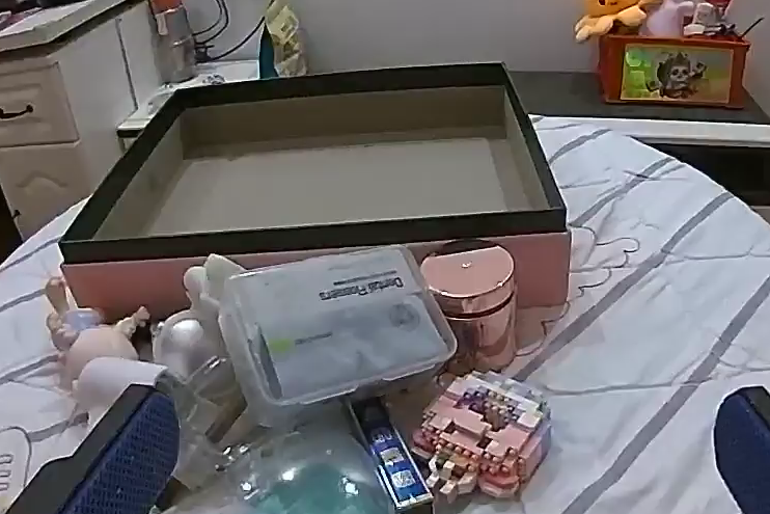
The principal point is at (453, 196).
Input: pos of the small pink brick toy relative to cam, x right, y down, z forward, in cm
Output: (1.6, 8.9, 24.5)
